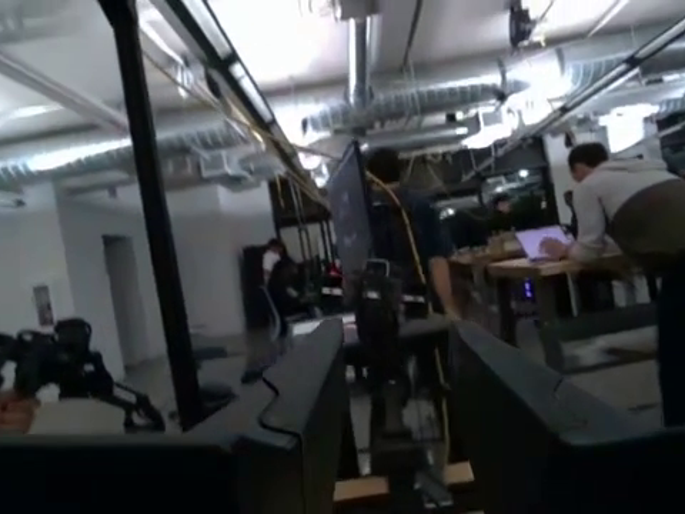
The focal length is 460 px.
Question: Please report the distance between the lens and point 350,76.
Answer: About 4.40 meters.

Question: what is distance between point 545,182 and point 618,34
Answer: About 1.61 meters.

Question: Point 514,253: more than 6 meters from the lens or not? Answer yes or no.
Answer: No.

Question: Tell me the distance between point 350,76 and point 503,83.
Answer: About 1.56 meters.

Question: Between point 503,83 and point 582,242, which is at greater depth?
Answer: Point 503,83.

